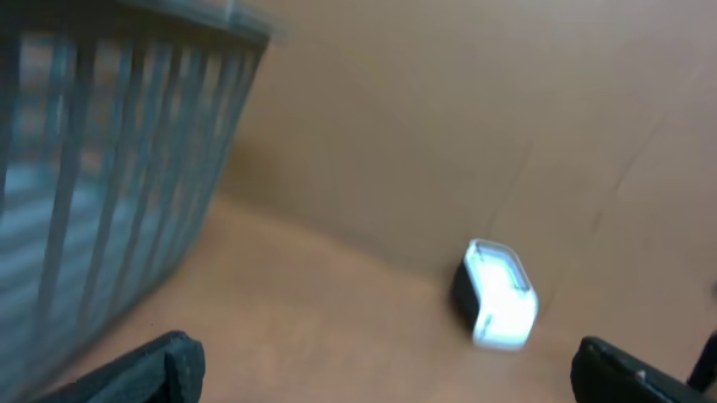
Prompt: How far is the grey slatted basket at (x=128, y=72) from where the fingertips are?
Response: around 192 mm

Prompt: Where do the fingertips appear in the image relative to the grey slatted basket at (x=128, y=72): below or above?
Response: below

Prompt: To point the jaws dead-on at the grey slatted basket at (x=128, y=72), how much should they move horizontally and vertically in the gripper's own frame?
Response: 127 mm to the left; 52 mm up

